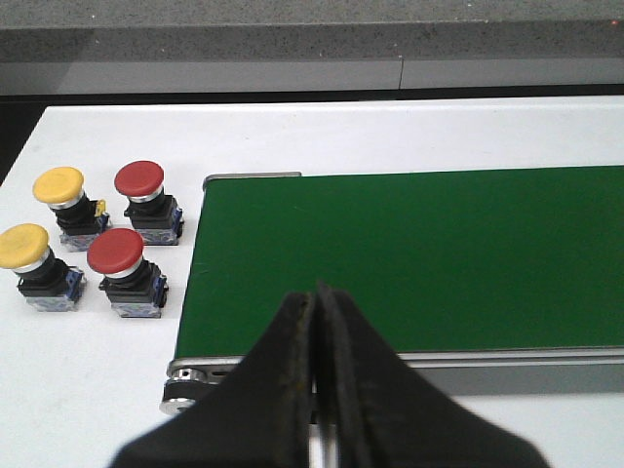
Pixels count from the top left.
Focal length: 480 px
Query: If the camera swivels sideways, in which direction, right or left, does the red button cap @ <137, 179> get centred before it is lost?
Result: left
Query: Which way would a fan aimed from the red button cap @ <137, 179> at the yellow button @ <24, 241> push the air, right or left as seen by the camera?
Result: left
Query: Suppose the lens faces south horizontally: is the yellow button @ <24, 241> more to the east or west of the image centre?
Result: east
